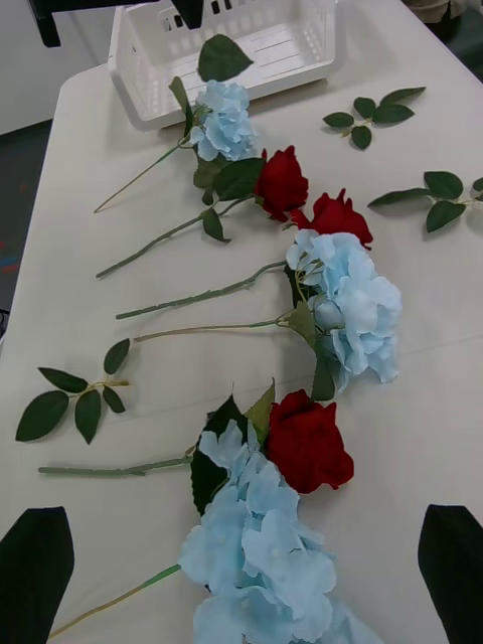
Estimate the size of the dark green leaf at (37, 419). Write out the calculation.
Actual span ~ 7.3 cm
Edges: (17, 440), (63, 393)
Span in the image = sqrt((63 - 17)**2 + (440 - 393)**2) = 66 px
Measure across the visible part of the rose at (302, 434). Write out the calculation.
Actual span ~ 7.9 cm
Edges: (290, 394), (318, 486)
Span in the image = sqrt((318 - 290)**2 + (486 - 394)**2) = 96 px
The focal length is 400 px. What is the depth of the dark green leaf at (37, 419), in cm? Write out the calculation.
Depth = focal length * actual span / span in the image = 400 * 7.3 / 66 = 44.2 cm
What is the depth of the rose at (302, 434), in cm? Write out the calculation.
Depth = focal length * actual span / span in the image = 400 * 7.9 / 96 = 32.9 cm
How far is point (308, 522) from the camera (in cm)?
33.1
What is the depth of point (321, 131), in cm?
59.5
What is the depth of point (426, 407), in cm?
35.5
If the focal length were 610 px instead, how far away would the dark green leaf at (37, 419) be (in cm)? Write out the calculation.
Depth = focal length * actual span / span in the image = 610 * 7.3 / 66 = 67.5 cm
